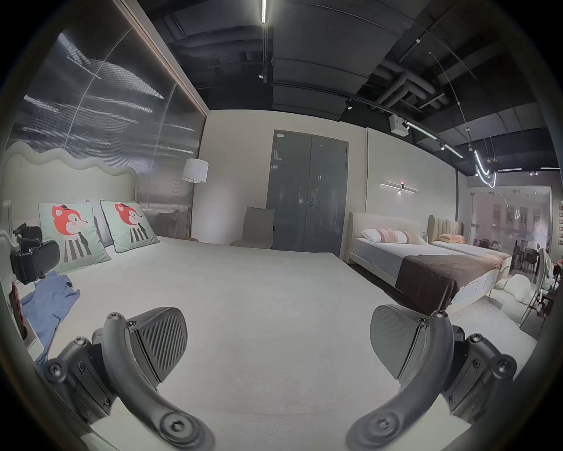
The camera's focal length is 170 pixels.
depth reading for the surface at x=389, y=259	171 centimetres
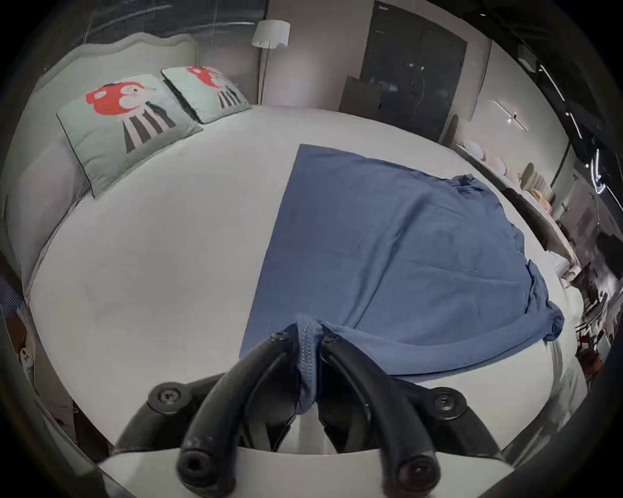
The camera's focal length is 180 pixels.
depth reading for the surface at x=223, y=321	13 centimetres
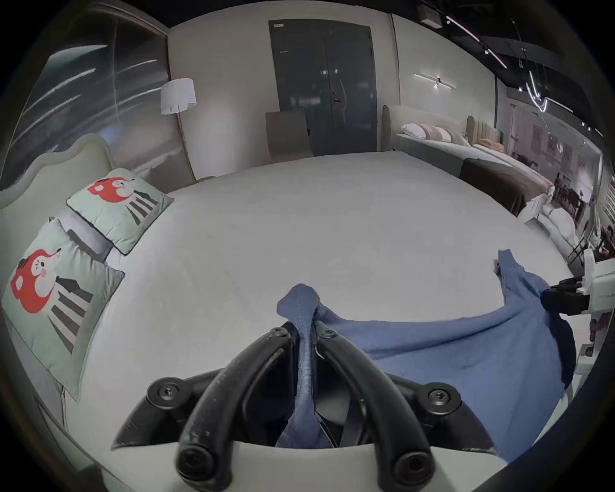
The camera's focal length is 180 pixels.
depth reading for the surface at x=372, y=136	241 centimetres
